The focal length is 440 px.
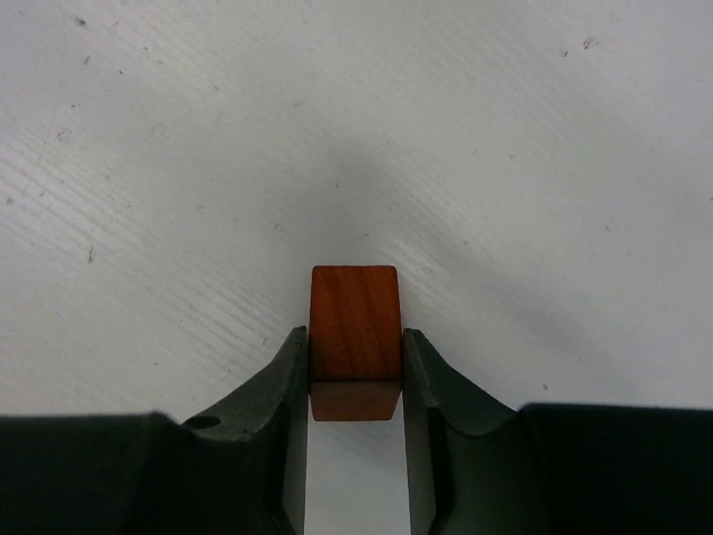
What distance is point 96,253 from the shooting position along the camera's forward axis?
14.8 centimetres

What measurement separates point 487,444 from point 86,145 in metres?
0.154

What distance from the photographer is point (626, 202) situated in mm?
159

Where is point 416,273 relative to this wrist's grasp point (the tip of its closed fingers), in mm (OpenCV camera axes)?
(19, -18, 8)

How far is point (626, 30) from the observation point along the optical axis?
14.9 centimetres

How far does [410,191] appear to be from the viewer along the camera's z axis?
0.499ft

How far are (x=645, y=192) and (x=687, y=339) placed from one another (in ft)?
0.202

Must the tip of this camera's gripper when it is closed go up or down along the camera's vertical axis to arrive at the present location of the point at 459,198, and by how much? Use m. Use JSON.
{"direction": "up", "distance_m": 0.044}

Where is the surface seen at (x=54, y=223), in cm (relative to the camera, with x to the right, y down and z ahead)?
(-10.4, -1.7, 14.5)

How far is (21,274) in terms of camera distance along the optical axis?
0.482 feet

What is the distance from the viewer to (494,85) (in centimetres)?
14.8

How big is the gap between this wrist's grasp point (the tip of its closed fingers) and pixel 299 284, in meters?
0.027

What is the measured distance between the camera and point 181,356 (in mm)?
156

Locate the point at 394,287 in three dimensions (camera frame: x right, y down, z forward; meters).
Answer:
(0.010, 0.004, 0.142)

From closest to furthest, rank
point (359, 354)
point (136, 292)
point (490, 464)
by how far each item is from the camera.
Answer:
1. point (490, 464)
2. point (359, 354)
3. point (136, 292)

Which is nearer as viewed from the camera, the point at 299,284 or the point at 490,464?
the point at 490,464

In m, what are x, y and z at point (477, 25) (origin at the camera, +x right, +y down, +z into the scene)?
(0.037, -0.083, 0.145)

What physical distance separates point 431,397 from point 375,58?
11.2 cm

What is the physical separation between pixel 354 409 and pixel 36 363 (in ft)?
0.371

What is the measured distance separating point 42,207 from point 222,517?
0.138 metres

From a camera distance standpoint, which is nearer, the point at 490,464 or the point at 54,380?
the point at 490,464

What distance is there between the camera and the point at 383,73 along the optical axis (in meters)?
0.145

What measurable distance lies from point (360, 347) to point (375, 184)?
0.185 ft

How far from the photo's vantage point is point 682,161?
0.518ft

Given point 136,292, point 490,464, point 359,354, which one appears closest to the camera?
point 490,464

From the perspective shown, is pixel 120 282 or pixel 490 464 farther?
pixel 120 282

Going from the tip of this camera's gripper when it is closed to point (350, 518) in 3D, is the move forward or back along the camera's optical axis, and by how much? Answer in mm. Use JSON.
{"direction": "forward", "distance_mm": 22}
